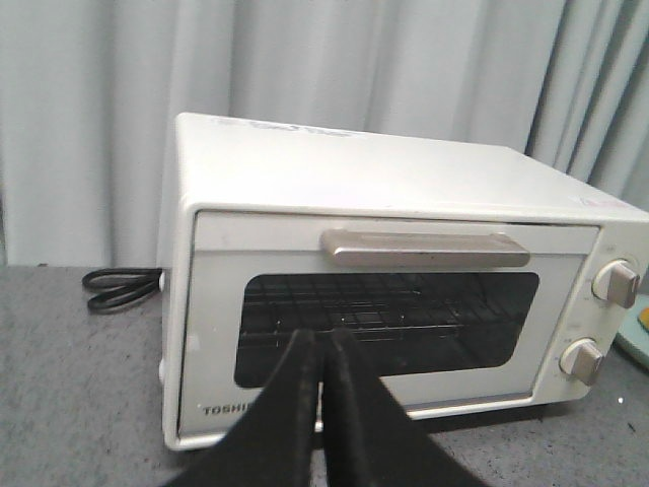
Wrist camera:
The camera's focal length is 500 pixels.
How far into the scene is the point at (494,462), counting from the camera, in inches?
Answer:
16
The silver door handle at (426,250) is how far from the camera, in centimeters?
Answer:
30
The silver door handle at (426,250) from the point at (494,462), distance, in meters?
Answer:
0.21
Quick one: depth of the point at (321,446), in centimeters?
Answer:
10
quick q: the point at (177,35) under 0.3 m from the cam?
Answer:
No
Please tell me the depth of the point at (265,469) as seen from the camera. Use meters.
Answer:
0.06
